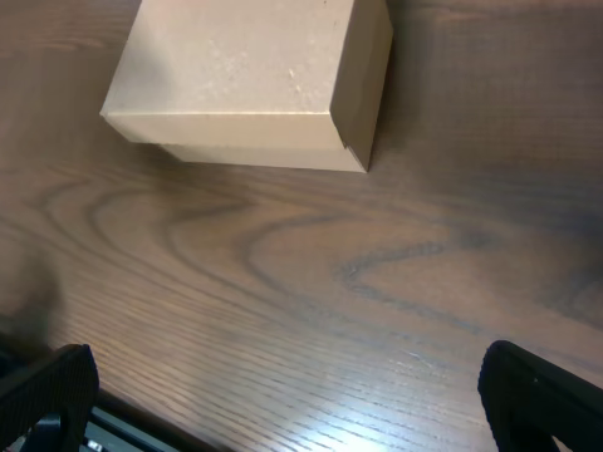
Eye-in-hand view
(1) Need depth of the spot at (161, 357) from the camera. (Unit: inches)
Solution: approximately 14.2 in
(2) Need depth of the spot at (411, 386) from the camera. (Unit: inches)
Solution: approximately 11.0 in
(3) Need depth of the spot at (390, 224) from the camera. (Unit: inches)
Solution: approximately 12.3 in
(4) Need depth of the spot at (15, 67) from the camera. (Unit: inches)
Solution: approximately 22.8 in
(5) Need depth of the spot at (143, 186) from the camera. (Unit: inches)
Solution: approximately 16.5 in
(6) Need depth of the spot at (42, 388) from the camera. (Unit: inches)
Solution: approximately 2.9 in
